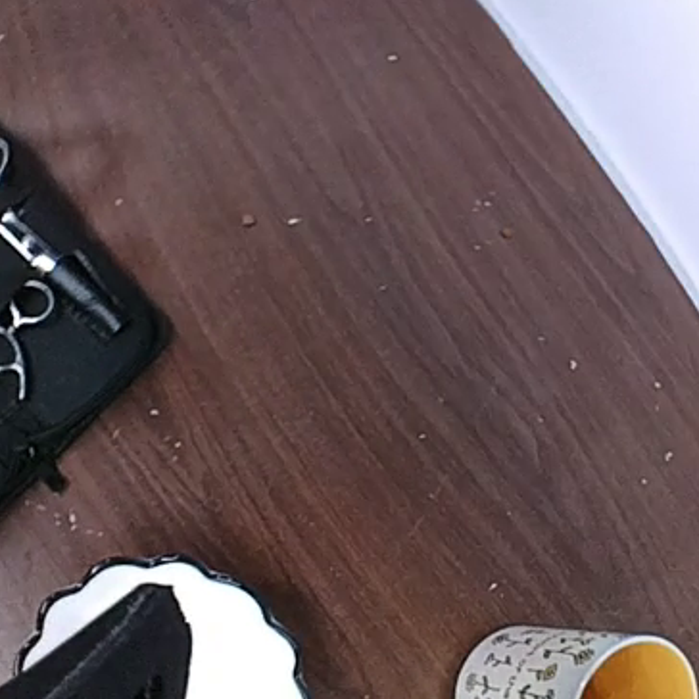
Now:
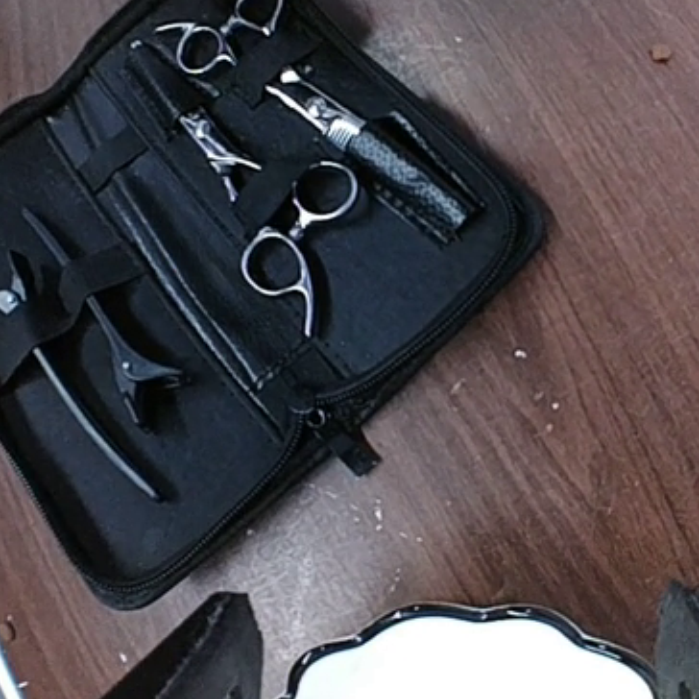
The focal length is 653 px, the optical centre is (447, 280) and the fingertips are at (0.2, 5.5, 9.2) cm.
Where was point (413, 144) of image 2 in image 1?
[88, 275]
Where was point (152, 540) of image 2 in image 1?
out of view
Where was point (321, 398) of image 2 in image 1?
[31, 439]
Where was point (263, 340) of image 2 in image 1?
out of view
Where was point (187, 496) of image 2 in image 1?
out of view
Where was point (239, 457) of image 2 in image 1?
out of view
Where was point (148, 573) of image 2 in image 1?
out of view
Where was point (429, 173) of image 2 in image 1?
[98, 295]
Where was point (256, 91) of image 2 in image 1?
out of view
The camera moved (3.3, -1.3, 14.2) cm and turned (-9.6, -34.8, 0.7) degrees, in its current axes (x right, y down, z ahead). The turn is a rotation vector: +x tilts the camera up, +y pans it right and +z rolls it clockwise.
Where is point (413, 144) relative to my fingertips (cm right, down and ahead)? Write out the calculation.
In image 1: (88, 275)
Lens distortion: too large to triangulate
Depth by eye ≈ 23.9 cm
Right of the camera = (x − centre x) × depth / focal length = (413 − 447) × 23.9 / 653 = -1.2 cm
Down from the camera = (y − centre y) × depth / focal length = (144 − 280) × 23.9 / 653 = -5.0 cm
From the fingertips = (right, down, depth) − fingertips = (-1.2, -5.0, 23.9) − (0.2, 5.5, 9.2) = (-1.4, -10.5, 14.7) cm
Between the fingers? no
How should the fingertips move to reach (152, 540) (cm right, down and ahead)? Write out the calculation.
In image 1: out of view, so can't triangulate
Depth by eye ≈ 20.0 cm
Right of the camera ≈ -10.3 cm
Down from the camera ≈ 9.1 cm
From the fingertips = (right, down, depth) − fingertips = (-10.3, 9.1, 20.0) − (0.2, 5.5, 9.2) = (-10.5, 3.6, 10.8) cm
Between the fingers? no
